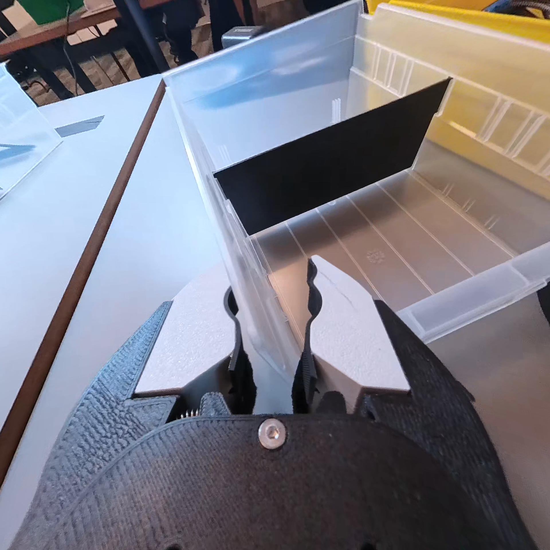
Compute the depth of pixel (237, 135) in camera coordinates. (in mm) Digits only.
263
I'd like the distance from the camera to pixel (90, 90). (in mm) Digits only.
1661
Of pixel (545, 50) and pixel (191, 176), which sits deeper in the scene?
pixel (191, 176)
